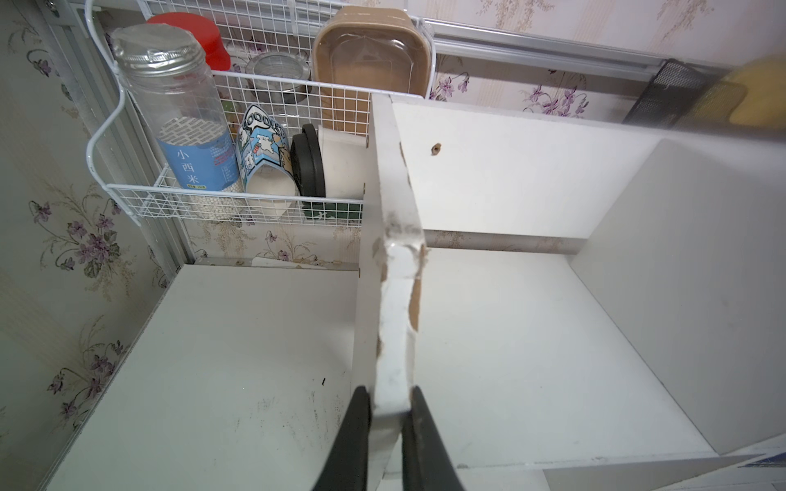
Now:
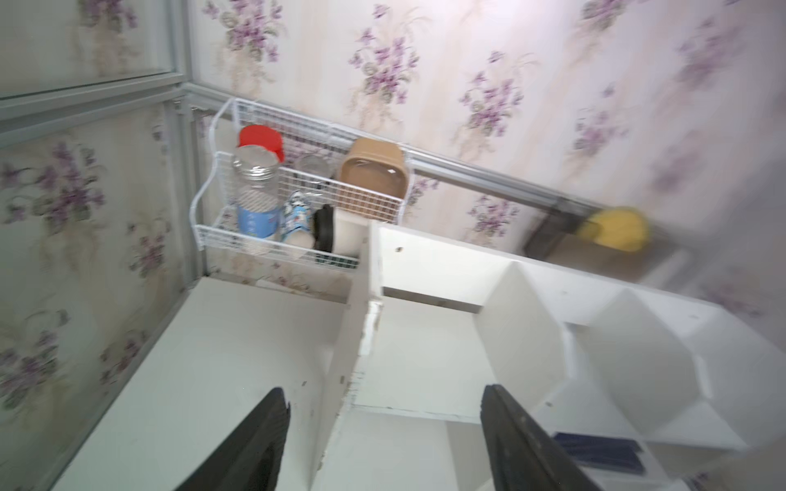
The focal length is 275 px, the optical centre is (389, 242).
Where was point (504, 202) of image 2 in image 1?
[567, 93]
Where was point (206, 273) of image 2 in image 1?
[190, 259]
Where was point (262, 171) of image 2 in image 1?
[165, 57]
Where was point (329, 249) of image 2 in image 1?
[321, 193]
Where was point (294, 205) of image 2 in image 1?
[251, 129]
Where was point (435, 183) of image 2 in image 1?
[464, 82]
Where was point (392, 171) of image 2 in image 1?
[399, 43]
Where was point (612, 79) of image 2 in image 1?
out of view
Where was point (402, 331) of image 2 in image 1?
[457, 301]
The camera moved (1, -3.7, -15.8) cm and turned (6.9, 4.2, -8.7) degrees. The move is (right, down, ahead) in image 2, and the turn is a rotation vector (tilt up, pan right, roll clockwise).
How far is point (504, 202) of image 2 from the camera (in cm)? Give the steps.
Same point in image 1: (567, 93)
Lens distortion: small, but non-square pixels can throw off triangulation
Depth: about 63.5 cm
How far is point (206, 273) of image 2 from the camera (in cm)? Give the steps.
Same point in image 1: (190, 259)
Lens distortion: small
With the camera's turn undone = (190, 259) rotated by (-6.9, -4.2, 8.7) degrees = (153, 260)
Parallax in x = 153 - 206 = -53 px
Pixels from centre = 153 - 389 = -236 px
Depth = (focal length * move right - pixels from centre * move ahead) / parallax = (275 * 1 - (-236) * (-15.8)) / (-53) = (275 - 3728.8) / (-53) = -3453.8 / (-53) = 65.2 cm
